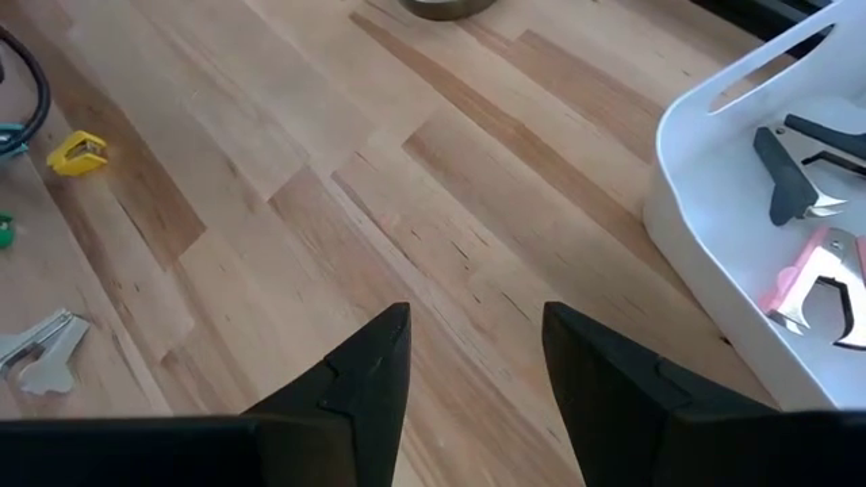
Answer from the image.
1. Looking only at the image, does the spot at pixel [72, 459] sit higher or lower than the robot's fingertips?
Lower
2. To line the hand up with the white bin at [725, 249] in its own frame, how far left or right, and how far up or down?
Right 5.2 inches; down 1.0 inches
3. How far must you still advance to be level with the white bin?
Roughly 4.3 inches
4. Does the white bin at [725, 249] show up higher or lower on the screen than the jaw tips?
Higher
